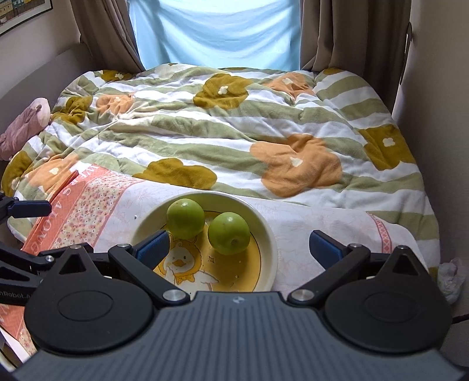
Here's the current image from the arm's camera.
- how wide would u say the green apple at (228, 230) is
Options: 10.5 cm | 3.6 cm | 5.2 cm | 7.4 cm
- 5.2 cm
